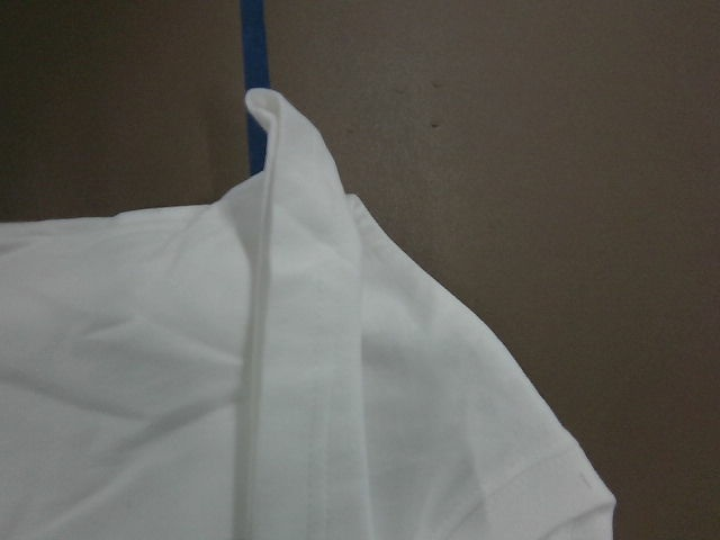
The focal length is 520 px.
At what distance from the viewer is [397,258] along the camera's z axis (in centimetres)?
20.0

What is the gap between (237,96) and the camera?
0.214 meters

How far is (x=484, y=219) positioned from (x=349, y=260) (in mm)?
68

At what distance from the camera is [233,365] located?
0.169 m

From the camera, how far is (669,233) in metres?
0.228

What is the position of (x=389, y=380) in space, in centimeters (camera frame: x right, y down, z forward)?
(1.0, 4.0, 18.5)

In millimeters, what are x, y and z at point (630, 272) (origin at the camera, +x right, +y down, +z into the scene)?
(113, 2, 218)

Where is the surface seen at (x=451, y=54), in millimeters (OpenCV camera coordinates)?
(42, -99, 240)

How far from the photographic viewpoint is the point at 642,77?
0.840 ft

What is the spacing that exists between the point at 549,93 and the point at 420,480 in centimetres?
18.0

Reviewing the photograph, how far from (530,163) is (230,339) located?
0.483 feet

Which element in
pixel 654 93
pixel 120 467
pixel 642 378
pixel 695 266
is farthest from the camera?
pixel 654 93

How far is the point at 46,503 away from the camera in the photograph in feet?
0.506

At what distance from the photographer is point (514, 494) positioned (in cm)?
17.9

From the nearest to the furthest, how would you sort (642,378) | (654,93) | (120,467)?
(120,467) → (642,378) → (654,93)

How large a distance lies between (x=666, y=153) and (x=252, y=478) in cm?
22.7

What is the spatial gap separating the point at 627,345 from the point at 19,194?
23.6 centimetres

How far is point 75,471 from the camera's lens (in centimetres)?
15.7

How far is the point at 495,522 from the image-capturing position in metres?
0.175

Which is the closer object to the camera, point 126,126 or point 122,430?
point 122,430

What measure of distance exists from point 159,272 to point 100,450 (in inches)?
2.32

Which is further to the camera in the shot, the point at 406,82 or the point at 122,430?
the point at 406,82

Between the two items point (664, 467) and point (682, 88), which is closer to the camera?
point (664, 467)
